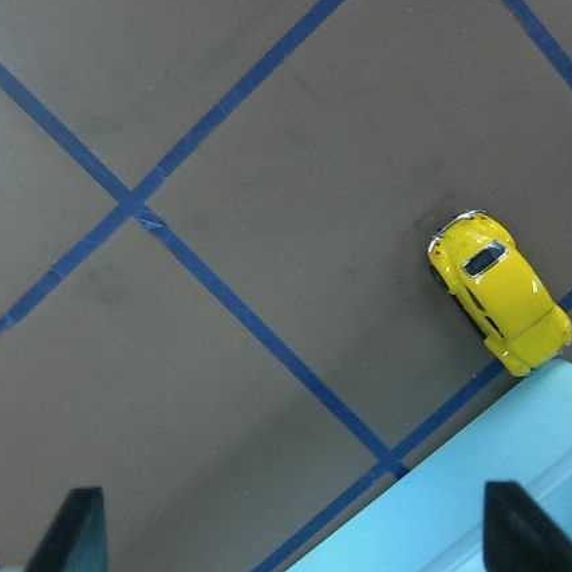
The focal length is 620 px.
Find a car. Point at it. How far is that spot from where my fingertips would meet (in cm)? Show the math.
Where the fingertips would meet: at (291, 501), depth ≈ 16.0 cm
Car: at (474, 259), depth ≈ 35.4 cm
Forward = object depth - fingertip depth = 35.4 - 16.0 = 19.4 cm
Right of the fingertips ≈ 11.8 cm
Down from the fingertips ≈ -6.6 cm
Distance = √(forward² + right² + down²) = √(19.4² + 11.8² + (-6.6)²) = 23.6 cm
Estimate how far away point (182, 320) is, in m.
0.383
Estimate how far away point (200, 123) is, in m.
0.360
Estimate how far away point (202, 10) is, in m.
0.347
